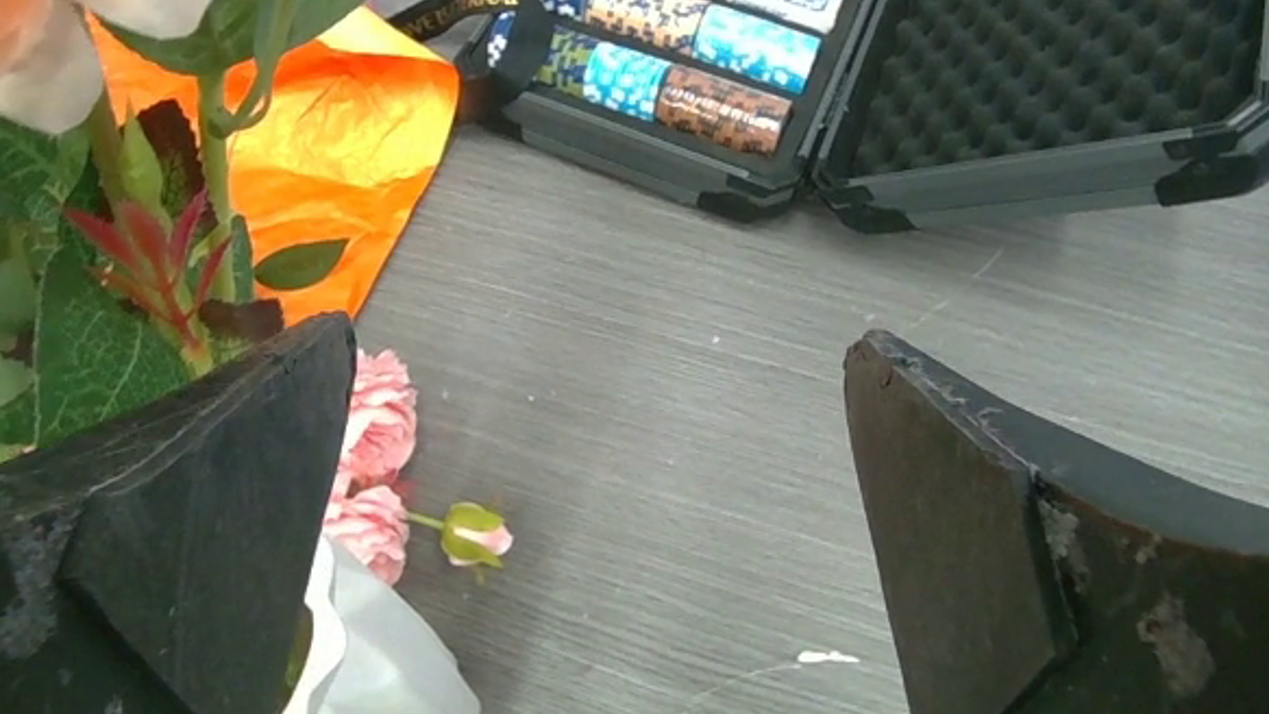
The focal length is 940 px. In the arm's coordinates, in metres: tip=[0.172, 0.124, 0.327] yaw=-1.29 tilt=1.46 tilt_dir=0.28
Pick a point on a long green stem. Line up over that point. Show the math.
Long green stem: at (212, 109)
Spot straight below the gripper: (607, 670)
Gap right in the picture ≈ -0.053 m
Gap up in the picture ≈ 0.021 m
Picture right, in the arm's axes = (cos(yaw), sin(yaw)) = (cos(-1.29), sin(-1.29)) = (0.277, -0.961)
Picture up, in the arm's axes = (-sin(yaw), cos(yaw)) = (0.961, 0.277)
Move = gap right · picture right + gap up · picture up = -0.053 · (0.277, -0.961) + 0.021 · (0.961, 0.277) = (0.005, 0.057) m
Target = tip + move = (0.172, 0.124) + (0.005, 0.057) = (0.177, 0.181) m
Length of the move = √(0.005² + 0.057²) = 0.057 m
Lined up before moving (within 0.02 m)? 0.057 ≥ 0.02, so no
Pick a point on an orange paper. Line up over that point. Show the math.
Orange paper: at (334, 164)
Spot straight below the gripper: (607, 670)
Gap right in the picture ≈ -0.164 m
Gap up in the picture ≈ 0.275 m
Picture right, in the arm's axes = (cos(yaw), sin(yaw)) = (cos(-1.29), sin(-1.29)) = (0.277, -0.961)
Picture up, in the arm's axes = (-sin(yaw), cos(yaw)) = (0.961, 0.277)
Move = gap right · picture right + gap up · picture up = -0.164 · (0.277, -0.961) + 0.275 · (0.961, 0.277) = (0.219, 0.234) m
Target = tip + move = (0.172, 0.124) + (0.219, 0.234) = (0.391, 0.358) m
Length of the move = √(0.219² + 0.234²) = 0.320 m
Lined up before moving (within 0.02 m)? 0.320 ≥ 0.02, so no
